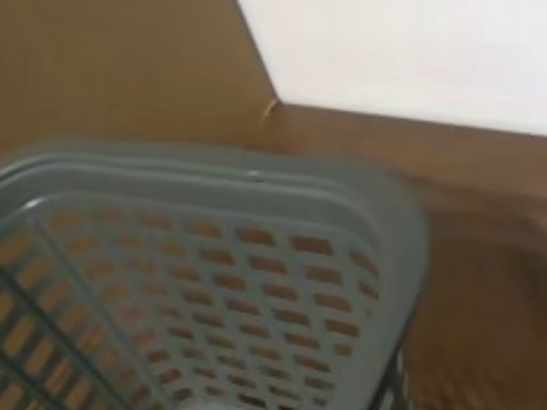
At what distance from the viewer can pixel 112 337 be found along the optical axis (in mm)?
550

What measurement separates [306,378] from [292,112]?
44.6 centimetres

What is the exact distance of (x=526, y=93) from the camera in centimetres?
70.4

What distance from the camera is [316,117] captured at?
0.871 meters

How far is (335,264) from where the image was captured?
393 mm

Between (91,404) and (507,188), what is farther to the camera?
(507,188)

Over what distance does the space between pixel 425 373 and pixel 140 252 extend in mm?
251

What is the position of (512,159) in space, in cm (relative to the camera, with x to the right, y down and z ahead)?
(22.8, -4.3, 72.0)

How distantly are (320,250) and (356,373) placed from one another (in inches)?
5.49

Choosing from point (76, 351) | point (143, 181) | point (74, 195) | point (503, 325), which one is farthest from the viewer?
point (503, 325)

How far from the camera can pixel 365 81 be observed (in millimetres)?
812

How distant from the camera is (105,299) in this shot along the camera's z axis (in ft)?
1.740

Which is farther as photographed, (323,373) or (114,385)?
(114,385)

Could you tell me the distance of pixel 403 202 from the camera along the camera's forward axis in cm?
33.7

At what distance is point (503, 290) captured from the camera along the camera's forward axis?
624mm

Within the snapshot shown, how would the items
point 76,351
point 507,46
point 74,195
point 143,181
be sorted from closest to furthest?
point 143,181 < point 74,195 < point 76,351 < point 507,46

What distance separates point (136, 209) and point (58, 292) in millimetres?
101

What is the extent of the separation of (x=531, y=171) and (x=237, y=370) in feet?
1.112

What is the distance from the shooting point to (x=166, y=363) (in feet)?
1.896

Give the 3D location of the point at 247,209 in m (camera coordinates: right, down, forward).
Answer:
(-0.013, 0.002, 0.404)

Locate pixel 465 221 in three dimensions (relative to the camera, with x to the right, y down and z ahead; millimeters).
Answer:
(174, 15, 688)

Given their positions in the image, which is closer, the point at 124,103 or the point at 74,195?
the point at 74,195

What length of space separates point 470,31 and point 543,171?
145 millimetres
